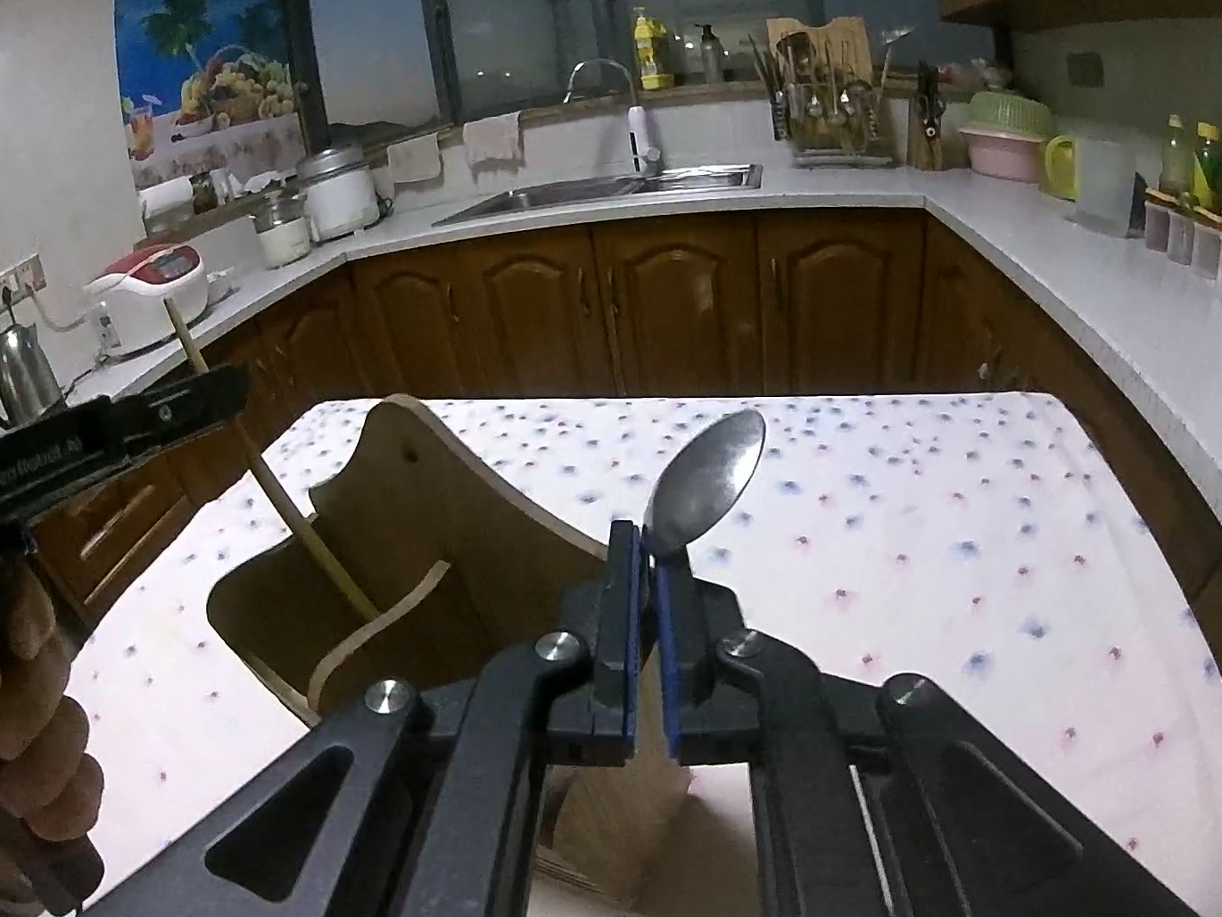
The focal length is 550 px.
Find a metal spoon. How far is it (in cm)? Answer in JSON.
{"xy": [696, 490], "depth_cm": 10.8}
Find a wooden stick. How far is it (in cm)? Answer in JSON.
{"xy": [260, 469], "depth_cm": 16.4}
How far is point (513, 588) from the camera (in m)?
0.144
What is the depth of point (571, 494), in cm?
38.7
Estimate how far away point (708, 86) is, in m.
1.399
